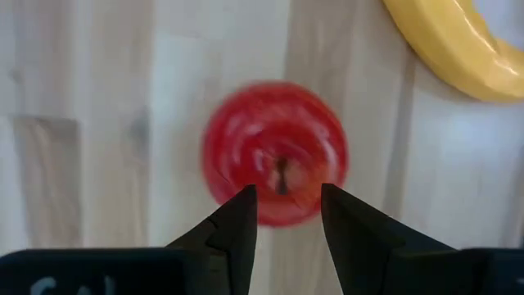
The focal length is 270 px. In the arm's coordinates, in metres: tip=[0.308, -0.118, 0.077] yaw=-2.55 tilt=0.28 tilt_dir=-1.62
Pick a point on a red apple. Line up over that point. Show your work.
Red apple: at (274, 152)
Where the gripper would land: (278, 184)
Error right in the image ≈ -0.002 m
Error up in the image ≈ 0.016 m
Image right, in the arm's axes = (cos(yaw), sin(yaw)) = (cos(-2.55), sin(-2.55)) = (-0.830, -0.558)
Image up, in the arm's axes = (-sin(yaw), cos(yaw)) = (0.558, -0.830)
Move = error right * image right + error up * image up = -0.002 * (-0.830, -0.558) + 0.016 * (0.558, -0.830) = (0.011, -0.012) m
New position = tip + move = (0.308, -0.118) + (0.011, -0.012) = (0.319, -0.130) m
Length of the move = sqrt(0.011^2 + (-0.012)^2) = 0.016 m
Already lined up (within 0.02 m)? 0.016 < 0.02, so yes
